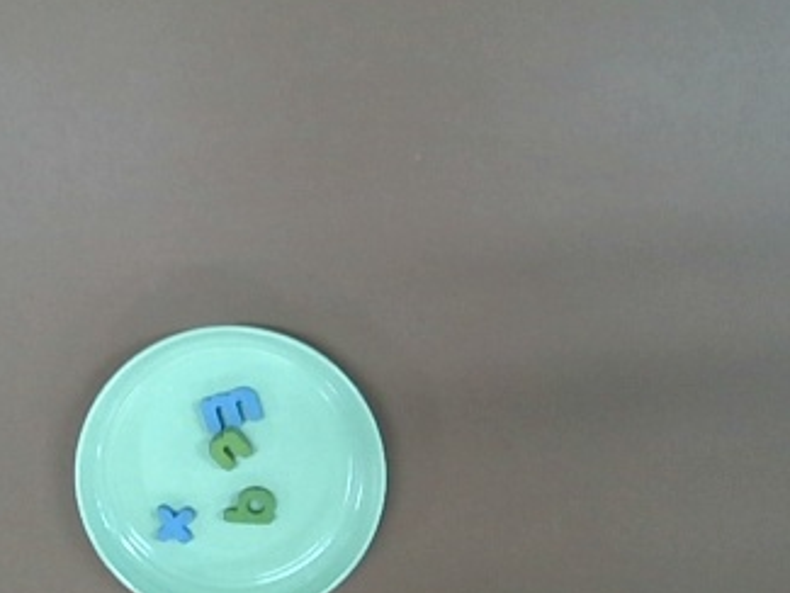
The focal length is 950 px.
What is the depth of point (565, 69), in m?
0.593
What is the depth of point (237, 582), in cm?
63.4
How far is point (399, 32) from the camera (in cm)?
59.0
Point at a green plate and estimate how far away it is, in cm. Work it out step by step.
Position in the image: (219, 419)
Edge pixels: (122, 368), (337, 583)
Apparent span = √((337 - 122)² + (583 - 368)²) = 304 px
Physical span ≈ 19.8 cm
Distance from the camera = focal length · physical span / apparent span = 950 · 19.8 / 304 = 61.9 cm
